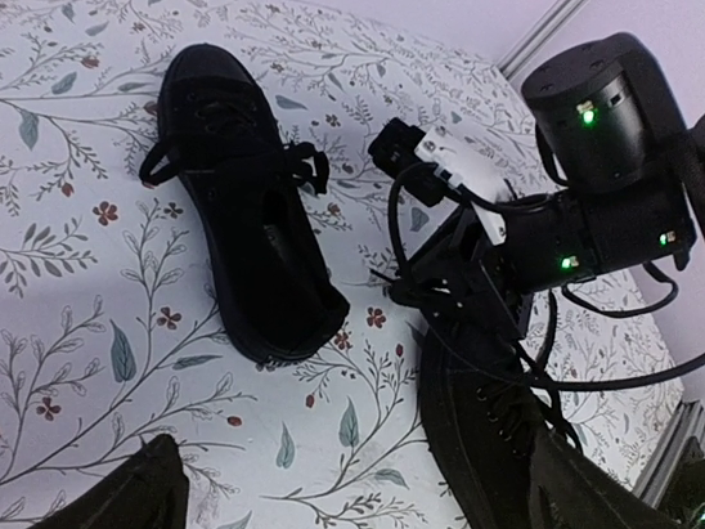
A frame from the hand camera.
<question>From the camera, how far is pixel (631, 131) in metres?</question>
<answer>Approximately 0.168 meters.</answer>
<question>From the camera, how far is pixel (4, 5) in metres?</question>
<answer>Approximately 0.260 meters.</answer>
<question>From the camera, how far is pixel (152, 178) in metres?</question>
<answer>Approximately 0.262 meters.</answer>
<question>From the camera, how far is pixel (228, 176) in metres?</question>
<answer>Approximately 0.237 meters.</answer>
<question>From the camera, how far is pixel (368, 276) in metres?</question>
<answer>Approximately 0.331 meters.</answer>
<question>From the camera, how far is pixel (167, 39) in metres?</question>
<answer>Approximately 0.344 meters.</answer>
